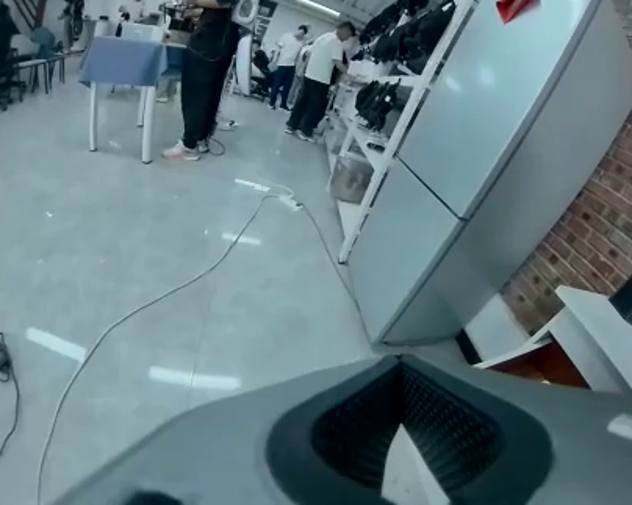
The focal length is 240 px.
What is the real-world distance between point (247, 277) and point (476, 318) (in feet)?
3.698

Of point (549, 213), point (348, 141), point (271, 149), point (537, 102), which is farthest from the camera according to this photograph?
point (271, 149)

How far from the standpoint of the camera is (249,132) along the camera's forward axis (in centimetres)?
264.9

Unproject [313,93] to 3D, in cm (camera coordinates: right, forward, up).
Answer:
(-13.8, 277.0, 206.1)

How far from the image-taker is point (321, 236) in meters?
1.487

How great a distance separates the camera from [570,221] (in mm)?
587

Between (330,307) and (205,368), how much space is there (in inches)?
22.17

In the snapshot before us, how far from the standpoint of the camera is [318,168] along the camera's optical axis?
238.2 cm

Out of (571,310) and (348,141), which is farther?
(348,141)

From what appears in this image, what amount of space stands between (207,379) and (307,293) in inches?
21.50

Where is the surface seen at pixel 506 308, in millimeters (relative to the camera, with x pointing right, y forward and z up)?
(856, 841, -283)

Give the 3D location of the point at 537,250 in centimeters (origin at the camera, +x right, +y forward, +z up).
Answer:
(95.1, 73.2, -0.5)

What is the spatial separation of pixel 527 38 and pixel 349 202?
51.77 inches

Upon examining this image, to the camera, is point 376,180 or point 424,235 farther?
point 376,180

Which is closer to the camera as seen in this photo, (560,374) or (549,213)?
(560,374)

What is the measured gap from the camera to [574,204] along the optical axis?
0.567 m

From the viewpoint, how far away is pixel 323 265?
4.237ft

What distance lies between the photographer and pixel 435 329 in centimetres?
97.5

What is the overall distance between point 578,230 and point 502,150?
60.7 cm

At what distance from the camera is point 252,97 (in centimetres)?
443.4

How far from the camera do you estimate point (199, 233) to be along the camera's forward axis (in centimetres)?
120.4

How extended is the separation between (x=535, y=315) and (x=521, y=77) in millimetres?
927

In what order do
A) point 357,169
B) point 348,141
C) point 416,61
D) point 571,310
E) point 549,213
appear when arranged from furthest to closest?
point 348,141 → point 357,169 → point 416,61 → point 549,213 → point 571,310
